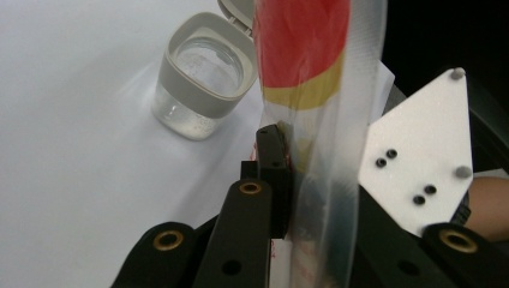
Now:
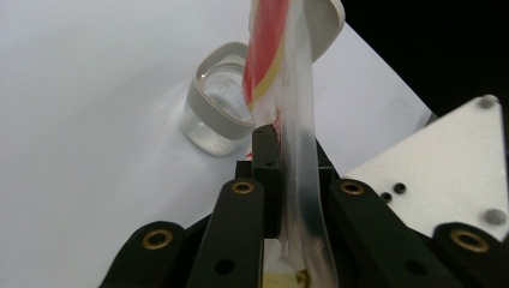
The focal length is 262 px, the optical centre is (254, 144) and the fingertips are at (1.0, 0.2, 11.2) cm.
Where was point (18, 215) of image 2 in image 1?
out of view
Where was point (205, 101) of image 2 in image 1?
[183, 78]
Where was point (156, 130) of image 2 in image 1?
[127, 119]
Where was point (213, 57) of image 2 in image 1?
[182, 30]
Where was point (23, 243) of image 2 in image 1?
out of view
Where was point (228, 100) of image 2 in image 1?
[201, 80]
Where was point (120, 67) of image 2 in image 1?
[74, 53]
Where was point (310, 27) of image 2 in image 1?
out of view
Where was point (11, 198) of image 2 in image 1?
out of view
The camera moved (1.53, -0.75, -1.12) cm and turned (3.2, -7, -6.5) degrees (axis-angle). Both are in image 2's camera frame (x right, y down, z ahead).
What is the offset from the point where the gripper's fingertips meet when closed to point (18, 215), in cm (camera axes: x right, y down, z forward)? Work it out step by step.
Same point in image 1: out of view, so can't triangulate
Depth by eye ≈ 22.4 cm
Right of the camera ≈ -20.4 cm
Down from the camera ≈ 6.2 cm
From the fingertips = (right, down, depth) - fingertips = (-20.4, 6.2, 22.4) - (1.0, 0.2, 11.2) = (-21.4, 6.0, 11.2) cm
Between the fingers? no
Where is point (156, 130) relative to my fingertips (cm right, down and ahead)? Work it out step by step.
Same point in image 1: (127, 119)
Lens distortion: small, but the parallax is too slight for a reliable depth
Depth by eye ≈ 29.0 cm
Right of the camera = (x - centre x) * depth / focal length = (156 - 254) * 29.0 / 262 = -10.8 cm
Down from the camera = (y - centre y) * depth / focal length = (130 - 144) * 29.0 / 262 = -1.5 cm
From the fingertips = (right, down, depth) - fingertips = (-10.8, -1.5, 29.0) - (1.0, 0.2, 11.2) = (-11.8, -1.7, 17.8) cm
Between the fingers? no
